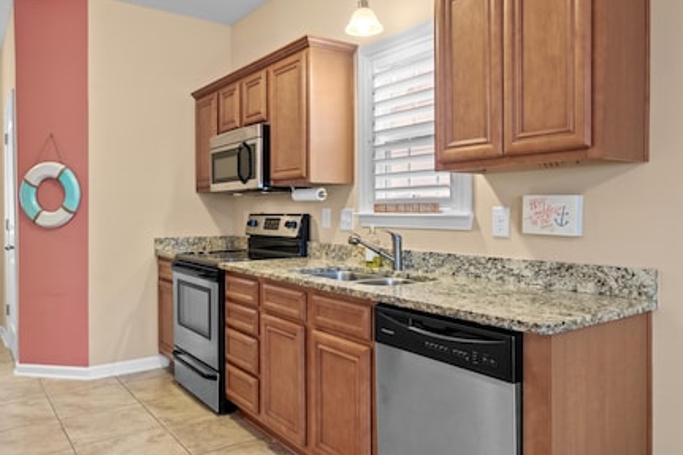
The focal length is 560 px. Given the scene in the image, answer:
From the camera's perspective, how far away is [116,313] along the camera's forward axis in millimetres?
4160

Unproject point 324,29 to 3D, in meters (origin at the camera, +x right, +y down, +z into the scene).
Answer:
(-0.11, -1.26, 3.49)

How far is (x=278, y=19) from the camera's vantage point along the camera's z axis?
3.96 meters

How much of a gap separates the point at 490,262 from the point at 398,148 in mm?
848

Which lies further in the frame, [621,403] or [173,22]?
[173,22]

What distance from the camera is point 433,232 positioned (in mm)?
2744

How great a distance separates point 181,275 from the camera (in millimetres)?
3749

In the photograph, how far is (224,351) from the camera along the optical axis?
3.26 meters

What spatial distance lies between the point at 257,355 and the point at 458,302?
1422 mm

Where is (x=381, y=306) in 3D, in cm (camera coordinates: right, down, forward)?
(15, 29, 209)

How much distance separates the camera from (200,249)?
4.53m

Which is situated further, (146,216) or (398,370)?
(146,216)

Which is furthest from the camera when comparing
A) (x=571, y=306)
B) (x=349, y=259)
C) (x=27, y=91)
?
(x=27, y=91)

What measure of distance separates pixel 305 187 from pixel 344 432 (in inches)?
66.2

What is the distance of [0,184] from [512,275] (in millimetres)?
5066

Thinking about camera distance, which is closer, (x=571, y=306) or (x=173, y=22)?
(x=571, y=306)

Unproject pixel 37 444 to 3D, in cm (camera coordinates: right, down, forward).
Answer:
(-155, 110, 290)

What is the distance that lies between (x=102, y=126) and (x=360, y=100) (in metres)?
2.07

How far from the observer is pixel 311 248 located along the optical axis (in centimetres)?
365

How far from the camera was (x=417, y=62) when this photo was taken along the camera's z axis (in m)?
2.79

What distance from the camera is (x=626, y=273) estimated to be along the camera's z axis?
197cm

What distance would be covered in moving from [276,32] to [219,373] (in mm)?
2377

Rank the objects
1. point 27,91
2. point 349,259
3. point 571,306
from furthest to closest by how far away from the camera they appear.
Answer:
1. point 27,91
2. point 349,259
3. point 571,306
